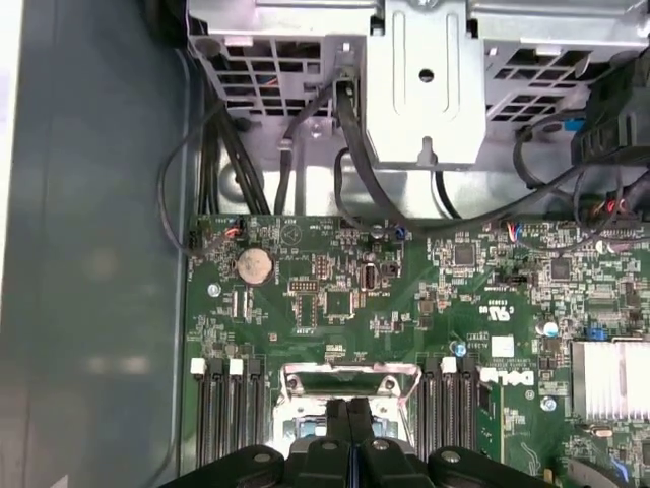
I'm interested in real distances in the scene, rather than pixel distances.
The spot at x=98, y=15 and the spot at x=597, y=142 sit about 8.4 inches from each other.
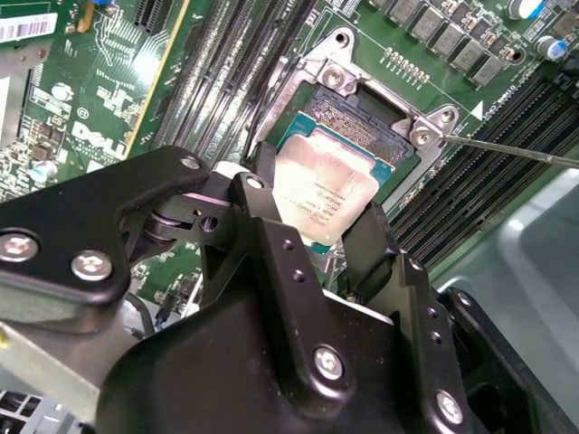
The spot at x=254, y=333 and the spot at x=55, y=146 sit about 6.4 inches from each other.
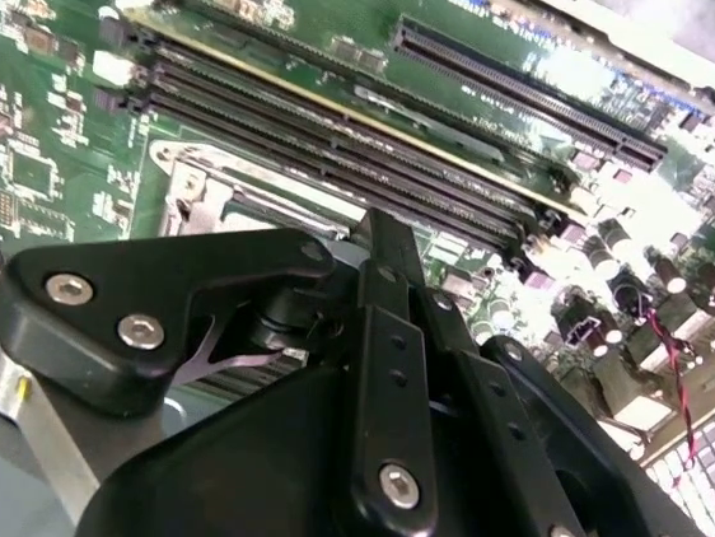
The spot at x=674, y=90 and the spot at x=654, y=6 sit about 0.6 inches from each other.
